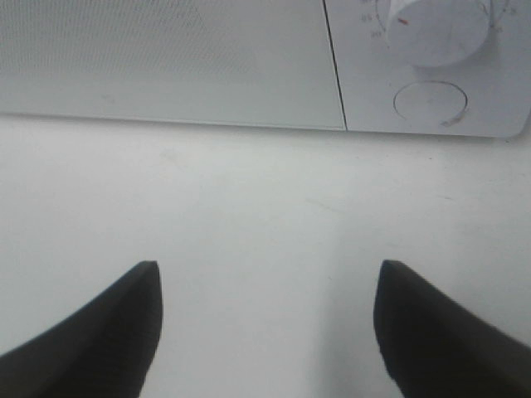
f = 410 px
What left/right and up/down correction puts the round button dead ahead of the jaws?
[A] 8.9 centimetres to the left / 3.4 centimetres down [B] 8.9 centimetres to the right / 3.4 centimetres down [C] 8.9 centimetres to the left / 3.4 centimetres up [D] 8.9 centimetres to the right / 3.4 centimetres up
[D] 8.9 centimetres to the right / 3.4 centimetres up
How far must I push the gripper forward so the fingertips line up with the round button?
[A] 24.2 centimetres [B] 11.7 centimetres
[B] 11.7 centimetres
